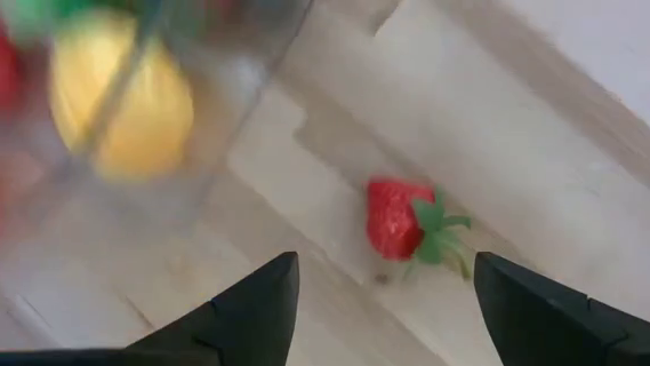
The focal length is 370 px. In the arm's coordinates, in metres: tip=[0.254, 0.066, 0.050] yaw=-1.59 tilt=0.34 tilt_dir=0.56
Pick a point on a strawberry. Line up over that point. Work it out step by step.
Strawberry: pixel (398, 217)
Spot straight below the gripper: (407, 246)
Error right in the image ≈ -0.003 m
Error up in the image ≈ 0.011 m
Image right, in the arm's axes = (cos(yaw), sin(yaw)) = (cos(-1.59), sin(-1.59)) = (-0.019, -1.000)
Image up, in the arm's axes = (-sin(yaw), cos(yaw)) = (1.000, -0.019)
Move = error right * image right + error up * image up = -0.003 * (-0.019, -1.000) + 0.011 * (1.000, -0.019) = (0.011, 0.003) m
Target = tip + move = (0.254, 0.066) + (0.011, 0.003) = (0.265, 0.069) m
Length of the move = sqrt(0.011^2 + 0.003^2) = 0.011 m
Lined up to begin with (within 0.02 m)? 0.011 < 0.02, so yes
